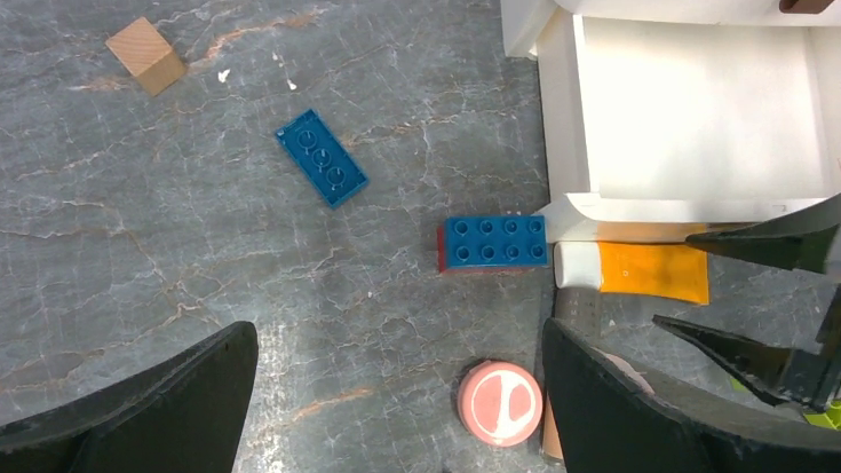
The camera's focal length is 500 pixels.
> Hit the wooden cube at pixel [137, 45] from its right side, as seen in the image: would it move toward the picture's middle?
no
> Moving a pointer rightward across the image, is the pink disc reached after the wooden cube at pixel [137, 45]?
yes
